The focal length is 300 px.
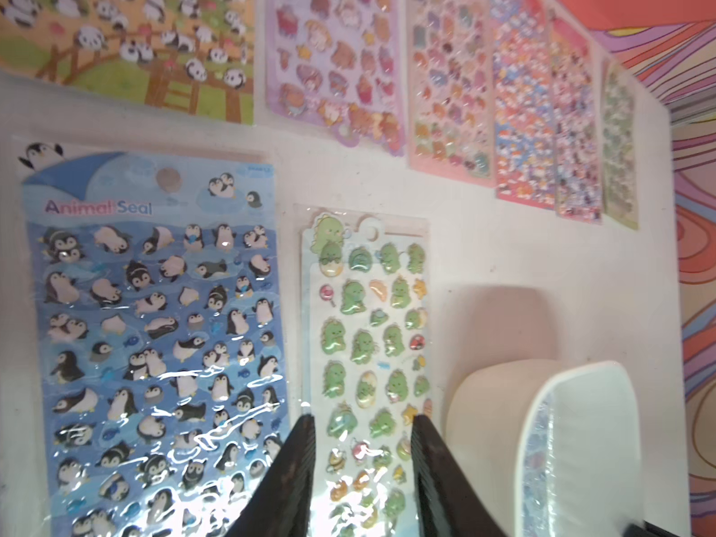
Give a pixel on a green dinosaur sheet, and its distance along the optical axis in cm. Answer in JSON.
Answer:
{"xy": [367, 326], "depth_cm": 19.4}

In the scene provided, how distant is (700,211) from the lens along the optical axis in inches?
20.65

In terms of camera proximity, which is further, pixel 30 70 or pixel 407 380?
pixel 407 380

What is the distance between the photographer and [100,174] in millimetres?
130

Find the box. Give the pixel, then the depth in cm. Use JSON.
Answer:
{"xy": [583, 419], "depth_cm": 25.4}

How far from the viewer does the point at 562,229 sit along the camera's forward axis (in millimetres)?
317

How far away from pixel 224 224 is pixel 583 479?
0.336 m

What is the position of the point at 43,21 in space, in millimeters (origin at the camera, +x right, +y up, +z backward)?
(-127, 94, -122)

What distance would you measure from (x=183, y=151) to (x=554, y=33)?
0.401m

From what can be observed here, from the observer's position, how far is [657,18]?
0.394 meters

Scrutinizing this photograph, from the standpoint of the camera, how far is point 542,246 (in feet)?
0.973

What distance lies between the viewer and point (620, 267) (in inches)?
15.08

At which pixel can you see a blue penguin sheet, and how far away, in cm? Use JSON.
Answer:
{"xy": [152, 326], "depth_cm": 13.7}

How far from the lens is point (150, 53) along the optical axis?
13.9cm

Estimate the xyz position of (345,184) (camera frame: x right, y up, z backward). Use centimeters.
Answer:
(-0.8, 4.9, -19.0)

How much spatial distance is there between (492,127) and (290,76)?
183 mm

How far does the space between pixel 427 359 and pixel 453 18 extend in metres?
0.257

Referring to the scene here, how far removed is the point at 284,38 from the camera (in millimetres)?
173

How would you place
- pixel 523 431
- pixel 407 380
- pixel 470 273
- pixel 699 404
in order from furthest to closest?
pixel 699 404
pixel 470 273
pixel 407 380
pixel 523 431

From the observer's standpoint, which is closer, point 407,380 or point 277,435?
point 277,435
